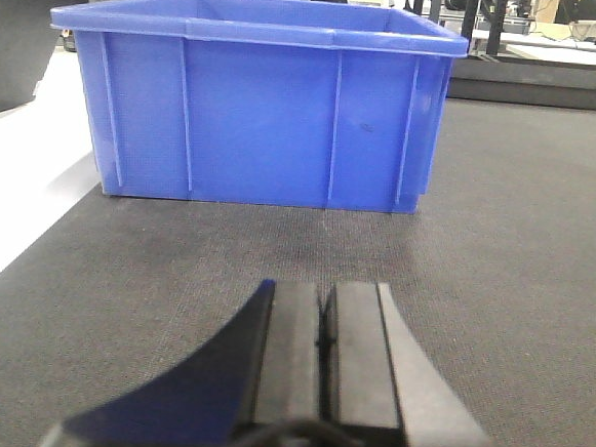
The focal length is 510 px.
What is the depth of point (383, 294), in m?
0.109
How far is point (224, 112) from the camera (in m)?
0.461
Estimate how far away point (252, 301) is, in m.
0.105
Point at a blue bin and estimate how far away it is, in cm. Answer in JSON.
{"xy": [226, 97], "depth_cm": 45.4}
